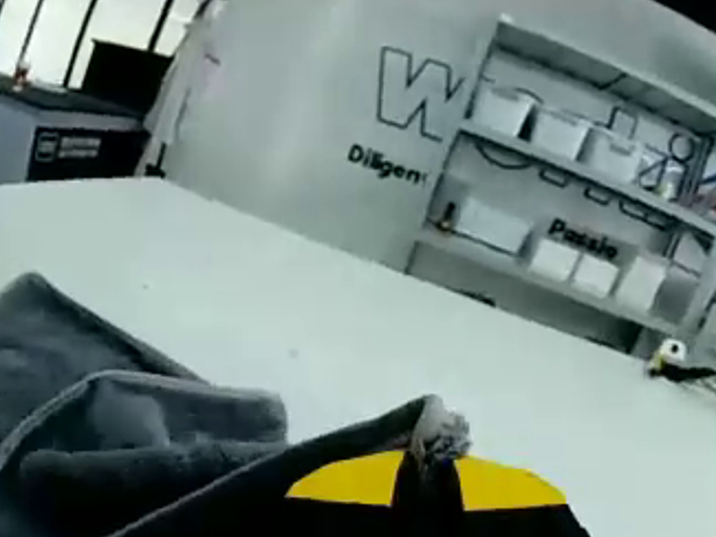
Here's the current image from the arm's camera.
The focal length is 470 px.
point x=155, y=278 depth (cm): 59.3
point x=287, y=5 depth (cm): 233.5
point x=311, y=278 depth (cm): 82.1
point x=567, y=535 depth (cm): 7.0
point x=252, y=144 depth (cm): 255.0
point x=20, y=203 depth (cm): 61.9
